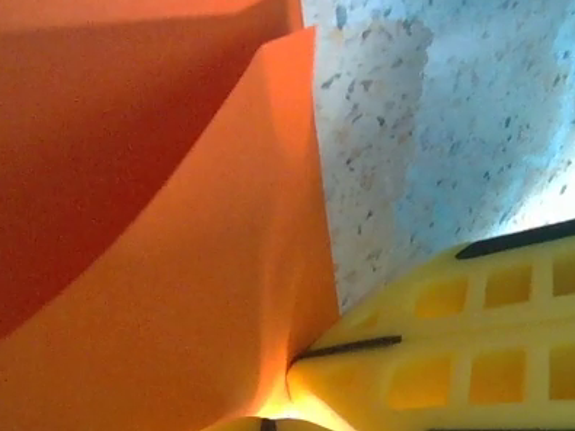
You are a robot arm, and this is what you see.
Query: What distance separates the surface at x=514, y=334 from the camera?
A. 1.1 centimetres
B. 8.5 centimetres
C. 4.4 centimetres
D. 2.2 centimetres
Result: B.
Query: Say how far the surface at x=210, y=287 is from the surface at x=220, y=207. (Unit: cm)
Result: 1.2 centimetres
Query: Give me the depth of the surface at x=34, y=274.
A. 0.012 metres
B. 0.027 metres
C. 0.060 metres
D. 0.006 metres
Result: C.
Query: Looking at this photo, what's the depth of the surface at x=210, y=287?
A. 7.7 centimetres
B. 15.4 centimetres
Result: A.
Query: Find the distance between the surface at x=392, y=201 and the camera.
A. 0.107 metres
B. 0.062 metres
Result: A.
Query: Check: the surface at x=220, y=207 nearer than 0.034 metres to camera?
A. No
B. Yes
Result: A.
